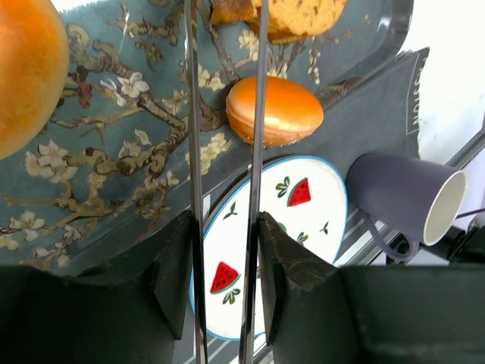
If the slice located at (226, 276) were pushed directly away from the mug located at (414, 195), would it move to the right or left in the image?
Answer:
left
If you spun the picture half a turn, which of the mug located at (414, 195) or the slice located at (226, 276) would sit lower in the frame?
Answer:
the mug
If the camera image is displayed rotated a half-turn, which side, right or left, would the slice located at (226, 276) be on relative to the mug located at (414, 195)?
Answer:
right
